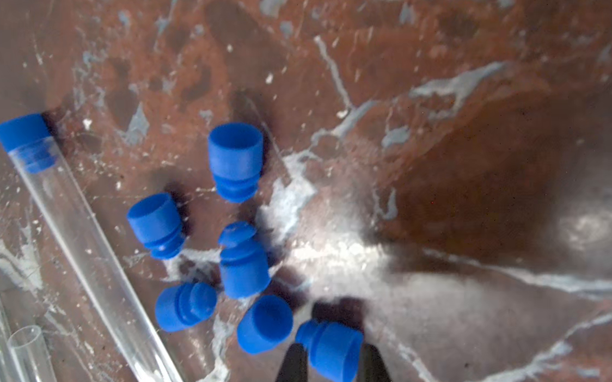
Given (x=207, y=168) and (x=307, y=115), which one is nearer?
(x=307, y=115)

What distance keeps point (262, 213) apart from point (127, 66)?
0.065m

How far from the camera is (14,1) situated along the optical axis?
0.136 metres

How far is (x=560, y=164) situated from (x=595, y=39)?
27 mm

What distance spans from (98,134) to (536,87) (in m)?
0.148

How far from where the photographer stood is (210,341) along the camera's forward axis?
0.170m

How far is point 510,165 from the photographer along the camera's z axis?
8.7 centimetres

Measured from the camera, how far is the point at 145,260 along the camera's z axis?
0.166m

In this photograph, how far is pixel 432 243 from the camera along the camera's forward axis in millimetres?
105

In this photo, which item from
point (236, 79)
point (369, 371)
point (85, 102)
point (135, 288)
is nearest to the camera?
point (369, 371)

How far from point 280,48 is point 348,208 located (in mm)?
48

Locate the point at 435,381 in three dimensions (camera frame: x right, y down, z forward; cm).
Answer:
(4.3, 5.8, 12.5)

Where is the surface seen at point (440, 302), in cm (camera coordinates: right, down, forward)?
(4.1, 3.1, 11.2)

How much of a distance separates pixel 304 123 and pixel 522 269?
0.070 m

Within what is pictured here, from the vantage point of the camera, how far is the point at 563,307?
0.316 feet

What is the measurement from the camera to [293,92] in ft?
0.340

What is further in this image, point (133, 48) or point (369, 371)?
point (133, 48)

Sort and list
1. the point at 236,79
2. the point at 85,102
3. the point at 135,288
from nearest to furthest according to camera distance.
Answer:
the point at 236,79 < the point at 85,102 < the point at 135,288

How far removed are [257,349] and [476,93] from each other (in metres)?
0.104

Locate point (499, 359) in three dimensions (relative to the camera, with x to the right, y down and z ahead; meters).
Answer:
(0.058, 0.046, 0.111)

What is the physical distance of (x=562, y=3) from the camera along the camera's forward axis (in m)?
0.069

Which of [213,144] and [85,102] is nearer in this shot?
[213,144]

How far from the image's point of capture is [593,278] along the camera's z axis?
0.090 meters
